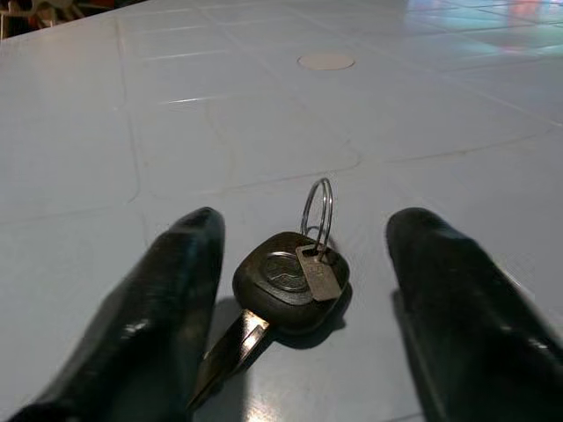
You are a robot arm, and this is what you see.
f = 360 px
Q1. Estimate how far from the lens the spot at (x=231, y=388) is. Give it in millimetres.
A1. 96 mm

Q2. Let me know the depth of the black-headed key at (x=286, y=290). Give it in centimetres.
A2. 10.9 cm

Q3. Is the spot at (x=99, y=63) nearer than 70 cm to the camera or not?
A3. Yes

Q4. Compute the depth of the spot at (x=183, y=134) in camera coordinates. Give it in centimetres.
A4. 21.1 cm

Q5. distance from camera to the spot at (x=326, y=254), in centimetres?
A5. 11.8 cm

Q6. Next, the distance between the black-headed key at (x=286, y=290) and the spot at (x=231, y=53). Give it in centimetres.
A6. 28.6 cm

